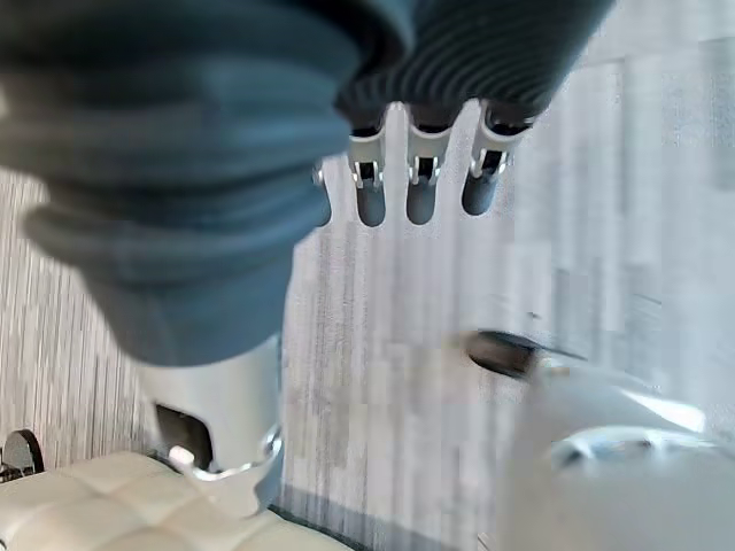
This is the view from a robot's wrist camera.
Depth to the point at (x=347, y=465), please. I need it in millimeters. roughly 711 mm
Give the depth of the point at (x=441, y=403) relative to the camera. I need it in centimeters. roughly 62.3 cm
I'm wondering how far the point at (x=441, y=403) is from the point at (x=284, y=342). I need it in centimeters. roughly 36.3 cm
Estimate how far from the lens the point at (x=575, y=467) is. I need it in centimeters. roughly 20.7 cm
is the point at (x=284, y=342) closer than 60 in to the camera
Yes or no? yes
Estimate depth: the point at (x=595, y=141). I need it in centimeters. roughly 52.7 cm
